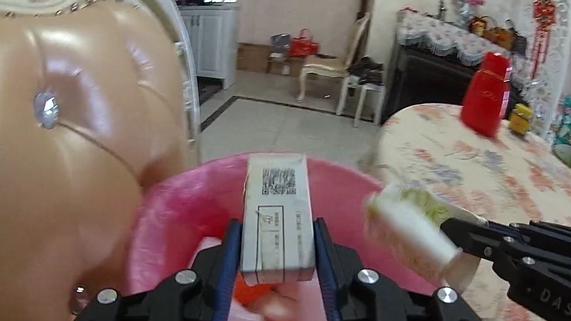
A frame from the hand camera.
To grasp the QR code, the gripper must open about 0.6 inches.
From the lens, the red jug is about 21.2 inches away.
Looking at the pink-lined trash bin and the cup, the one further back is the pink-lined trash bin.
